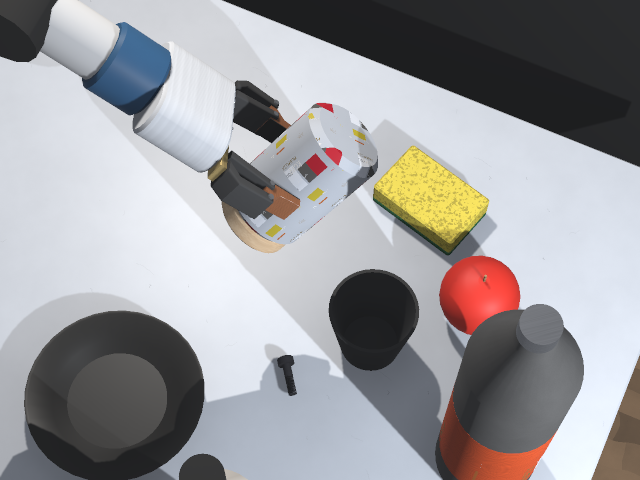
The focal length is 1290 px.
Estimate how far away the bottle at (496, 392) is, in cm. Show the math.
Physical span ≈ 8.5 cm
Opposite edges: (456, 380), (566, 414)
Span in pixels = √((566 - 456)² + (414 - 380)²) = 115 px
Depth = focal length × physical span / span in pixels = 1290 × 8.5 / 115 = 95.3 cm
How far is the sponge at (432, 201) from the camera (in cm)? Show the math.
Physical span ≈ 9.9 cm
Opposite edges: (389, 169), (471, 230)
Span in pixels = √((471 - 389)² + (230 - 169)²) = 102 px
Depth = focal length × physical span / span in pixels = 1290 × 9.9 / 102 = 125.2 cm
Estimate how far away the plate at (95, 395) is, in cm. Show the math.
Physical span ≈ 16.0 cm
Opposite edges: (25, 395), (204, 395)
Span in pixels = 204 - 25 = 179 px
Depth = focal length × physical span / span in pixels = 1290 × 16.0 / 179 = 115.3 cm
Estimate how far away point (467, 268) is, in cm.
116.0
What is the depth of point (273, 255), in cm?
123.4
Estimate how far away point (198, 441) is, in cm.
115.3
